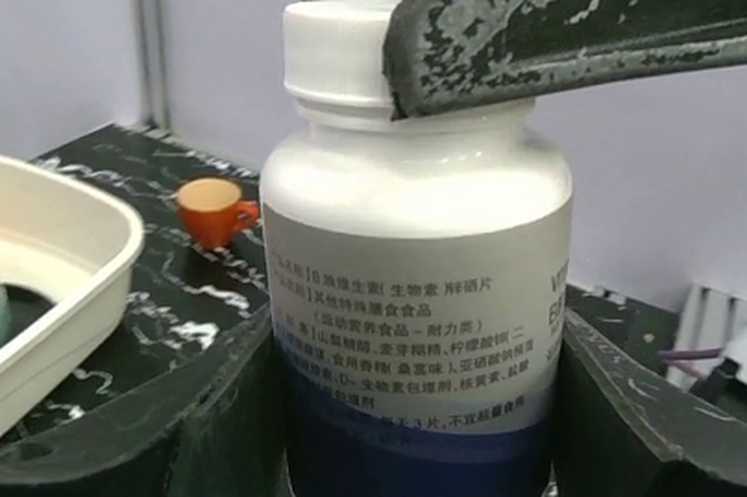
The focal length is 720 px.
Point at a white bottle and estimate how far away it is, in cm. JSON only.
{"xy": [416, 235], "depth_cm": 9.7}
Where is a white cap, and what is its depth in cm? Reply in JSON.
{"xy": [335, 36], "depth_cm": 9.5}
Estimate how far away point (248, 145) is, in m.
0.959
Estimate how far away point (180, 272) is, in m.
0.705
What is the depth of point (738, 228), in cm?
73.6
